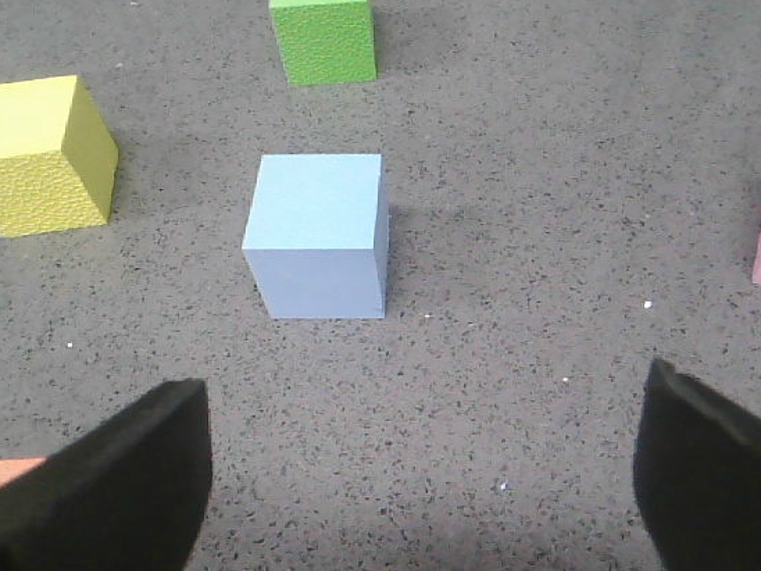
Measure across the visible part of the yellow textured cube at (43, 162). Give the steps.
Real span ~ 8.4 cm
Opposite edges: (34, 81), (52, 230)
Apparent span = sqrt((52 - 34)**2 + (230 - 81)**2) = 150 px
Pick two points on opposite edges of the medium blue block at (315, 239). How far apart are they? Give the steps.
Real span ~ 8.2 cm
Opposite edges: (315, 154), (315, 317)
Apparent span = 317 - 154 = 163 px
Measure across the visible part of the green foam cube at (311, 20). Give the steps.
Real span ~ 6.1 cm
Opposite edges: (273, 23), (370, 17)
Apparent span = sqrt((370 - 273)**2 + (23 - 17)**2) = 97 px
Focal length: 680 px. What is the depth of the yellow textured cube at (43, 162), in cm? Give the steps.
Depth = focal length * real span / apparent span = 680 * 8.4 / 150 = 38.1 cm
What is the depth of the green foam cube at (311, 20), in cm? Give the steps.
Depth = focal length * real span / apparent span = 680 * 6.1 / 97 = 42.8 cm
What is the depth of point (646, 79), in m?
0.458
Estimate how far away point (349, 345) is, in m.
0.345
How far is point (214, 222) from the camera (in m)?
0.399
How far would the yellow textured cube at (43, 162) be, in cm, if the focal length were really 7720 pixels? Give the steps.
Depth = focal length * real span / apparent span = 7720 * 8.4 / 150 = 432.3 cm
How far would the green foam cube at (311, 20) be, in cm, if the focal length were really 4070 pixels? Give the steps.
Depth = focal length * real span / apparent span = 4070 * 6.1 / 97 = 255.9 cm
